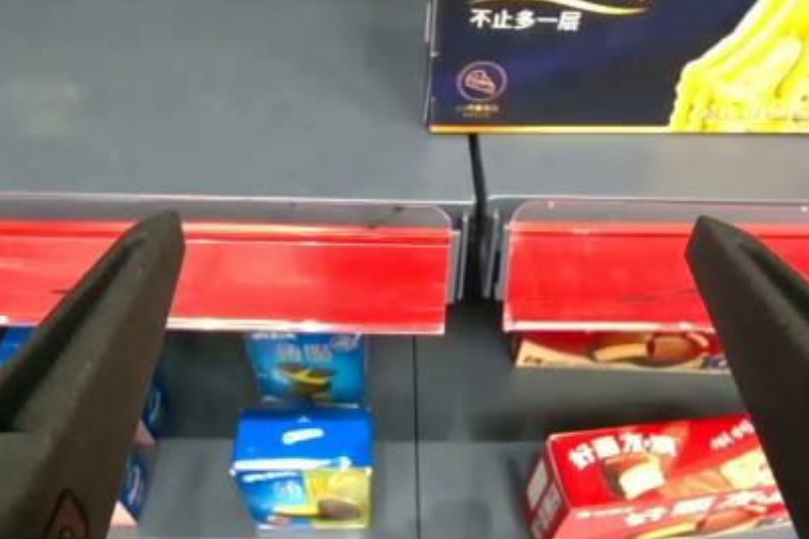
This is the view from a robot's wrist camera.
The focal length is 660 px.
(1) How wide is the dark blue cracker box at (300, 459), so I know how far to open the claw? Roughly is fine.
Solution: Approximately 10 cm.
(2) camera to the dark blue cracker box at (300, 459) distance pls
Roughly is fine.
Solution: Approximately 45 cm.
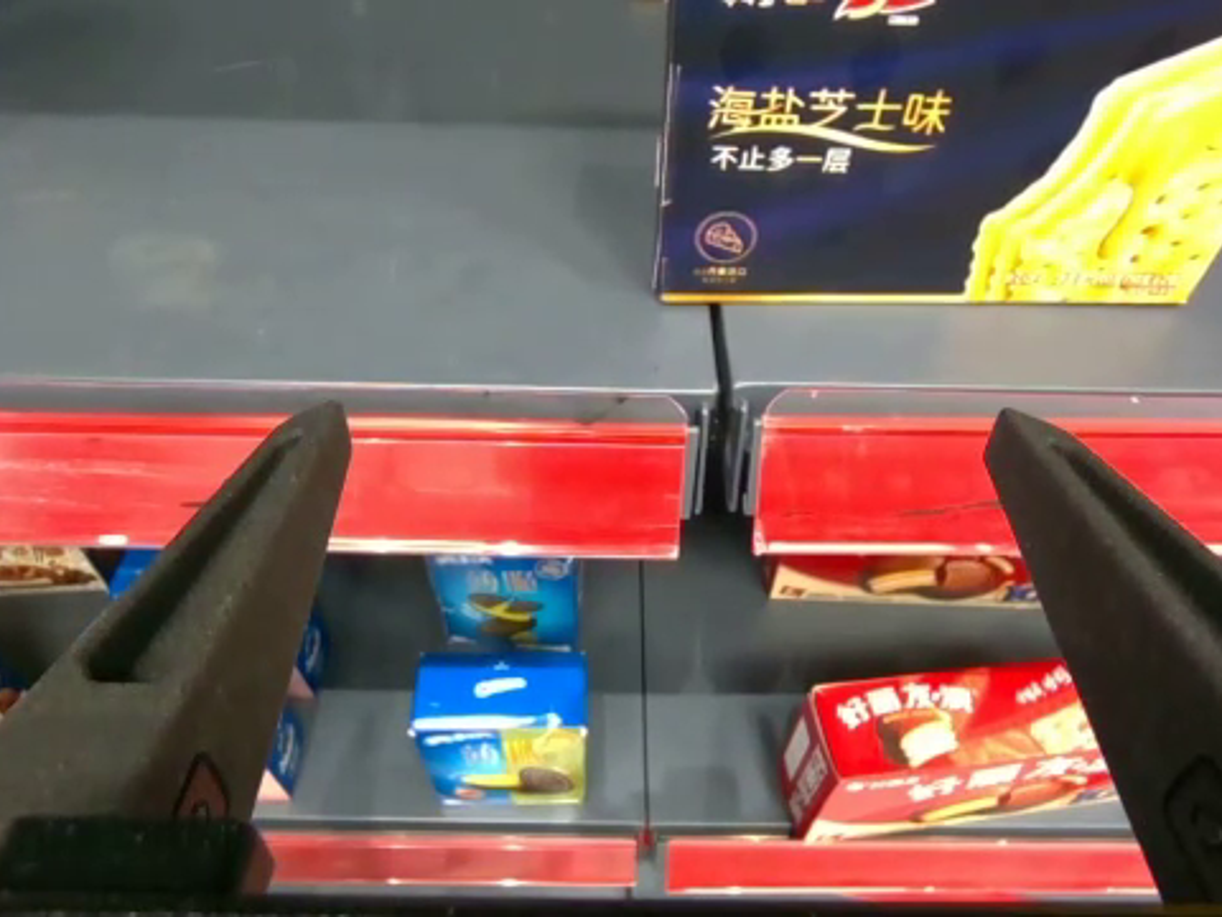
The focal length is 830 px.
(3) camera to the dark blue cracker box at (497, 717) distance pls
Roughly is fine.
Solution: Approximately 45 cm.
